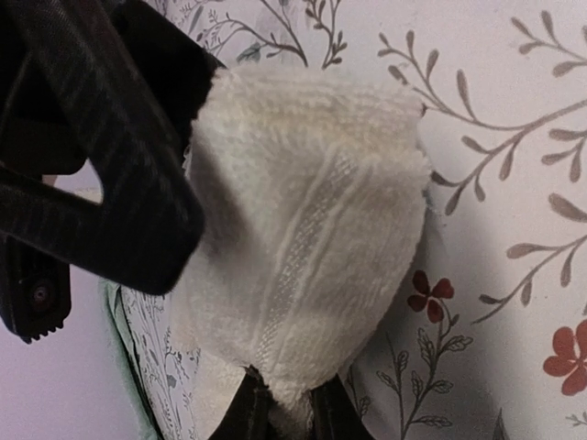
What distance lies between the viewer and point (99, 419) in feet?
1.215

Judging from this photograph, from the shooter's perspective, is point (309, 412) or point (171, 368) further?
point (171, 368)

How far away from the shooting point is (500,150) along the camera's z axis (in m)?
0.064

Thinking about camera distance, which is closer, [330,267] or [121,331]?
[330,267]

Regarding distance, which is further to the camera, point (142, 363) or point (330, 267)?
point (142, 363)

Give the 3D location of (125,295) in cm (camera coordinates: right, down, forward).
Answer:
(-23.8, 11.5, 39.7)

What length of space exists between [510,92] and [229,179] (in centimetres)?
7.1

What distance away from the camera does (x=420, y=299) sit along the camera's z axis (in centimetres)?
8.3

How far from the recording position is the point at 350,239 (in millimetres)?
66

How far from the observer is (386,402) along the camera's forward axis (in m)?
0.091

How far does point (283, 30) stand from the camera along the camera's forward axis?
0.399 feet

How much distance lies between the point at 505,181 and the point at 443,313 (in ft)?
0.131

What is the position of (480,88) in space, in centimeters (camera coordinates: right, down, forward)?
(4.9, -3.3, 6.7)

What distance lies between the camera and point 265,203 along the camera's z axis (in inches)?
2.50

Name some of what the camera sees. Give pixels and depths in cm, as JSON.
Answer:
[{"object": "cream towel", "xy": [307, 238], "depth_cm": 6.4}]

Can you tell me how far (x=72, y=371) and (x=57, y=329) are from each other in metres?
0.074

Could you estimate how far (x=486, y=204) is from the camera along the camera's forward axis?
2.69 inches

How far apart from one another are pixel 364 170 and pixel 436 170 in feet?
0.097
